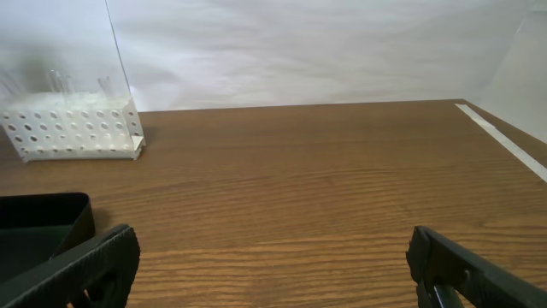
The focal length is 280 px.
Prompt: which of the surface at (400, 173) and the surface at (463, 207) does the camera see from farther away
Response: surface at (400, 173)

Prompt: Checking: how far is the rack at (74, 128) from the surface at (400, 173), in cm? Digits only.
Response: 49.4

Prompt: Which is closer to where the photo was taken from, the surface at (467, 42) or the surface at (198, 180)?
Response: surface at (198, 180)

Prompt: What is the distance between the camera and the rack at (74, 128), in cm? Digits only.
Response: 41.1

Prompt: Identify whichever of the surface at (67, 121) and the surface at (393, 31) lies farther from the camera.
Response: surface at (393, 31)

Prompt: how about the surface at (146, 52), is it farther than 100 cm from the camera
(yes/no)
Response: No.

